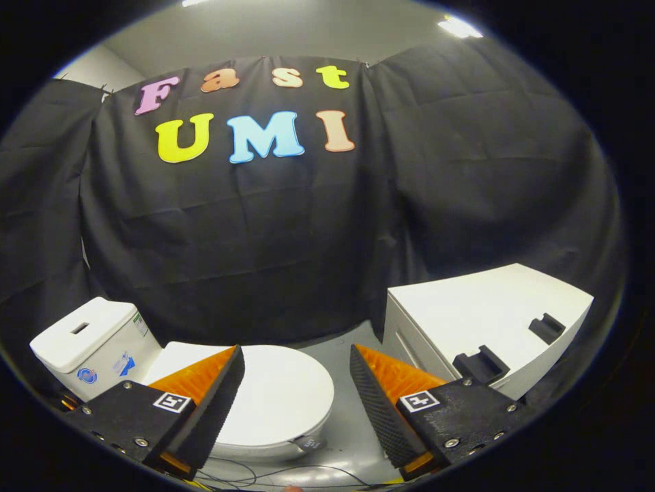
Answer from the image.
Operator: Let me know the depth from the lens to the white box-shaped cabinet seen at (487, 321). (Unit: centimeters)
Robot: about 29.5 cm
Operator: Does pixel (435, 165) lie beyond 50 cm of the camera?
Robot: yes
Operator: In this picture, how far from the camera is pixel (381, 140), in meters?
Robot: about 1.044 m
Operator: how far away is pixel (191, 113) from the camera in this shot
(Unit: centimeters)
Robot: about 83.9 cm
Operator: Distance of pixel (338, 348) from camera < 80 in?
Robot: yes
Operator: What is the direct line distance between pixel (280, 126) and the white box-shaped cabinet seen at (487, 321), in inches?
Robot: about 46.8 in
